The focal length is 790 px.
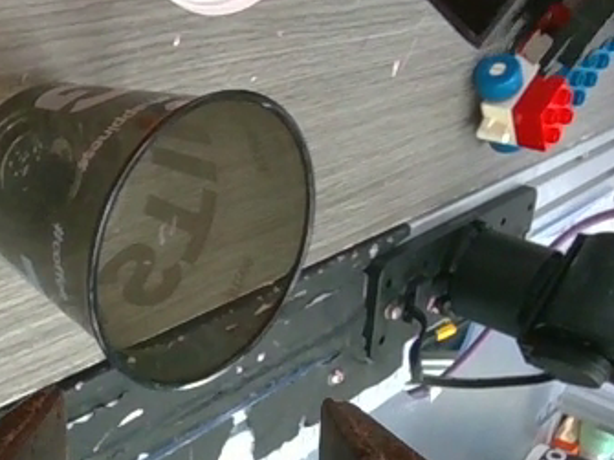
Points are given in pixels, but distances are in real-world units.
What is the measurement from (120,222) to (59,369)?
0.071 metres

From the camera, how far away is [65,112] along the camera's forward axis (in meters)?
0.225

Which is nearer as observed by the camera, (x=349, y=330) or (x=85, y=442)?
(x=85, y=442)

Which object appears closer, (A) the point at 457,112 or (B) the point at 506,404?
(A) the point at 457,112

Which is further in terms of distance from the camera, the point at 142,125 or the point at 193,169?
the point at 193,169

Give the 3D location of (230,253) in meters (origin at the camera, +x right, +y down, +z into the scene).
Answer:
(-0.027, 0.008, 0.271)

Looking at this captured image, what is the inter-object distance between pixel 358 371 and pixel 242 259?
25.7 cm

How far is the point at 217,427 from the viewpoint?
40.6 centimetres

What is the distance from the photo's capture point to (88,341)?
323mm

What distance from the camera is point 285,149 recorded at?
0.246m

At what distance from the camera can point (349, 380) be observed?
0.500 meters

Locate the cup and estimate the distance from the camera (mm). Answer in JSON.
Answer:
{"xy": [142, 224], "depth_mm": 289}

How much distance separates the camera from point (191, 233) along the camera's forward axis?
0.280m

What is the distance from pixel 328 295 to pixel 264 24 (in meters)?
0.167

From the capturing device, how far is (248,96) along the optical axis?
22.3 centimetres

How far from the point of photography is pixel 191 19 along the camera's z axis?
31.9cm

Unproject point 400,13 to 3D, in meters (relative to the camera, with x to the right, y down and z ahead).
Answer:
(0.046, -0.110, 0.430)
